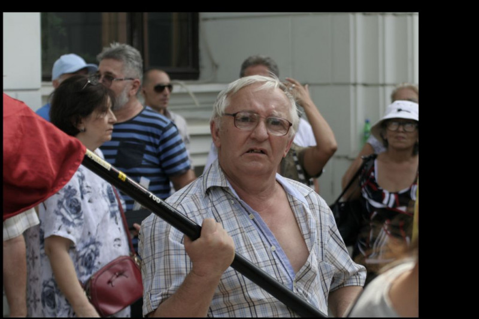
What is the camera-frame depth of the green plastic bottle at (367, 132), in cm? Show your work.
Edge pixels: (367, 118), (365, 142)
Actual size across the view: about 23.3 cm
Size in the image = sqrt((367 - 365)^2 + (142 - 118)^2) = 24 px
Focal length: about 720 px
Depth = focal length * actual size / size in the image = 720 * 23.3 / 24 = 699.0 cm
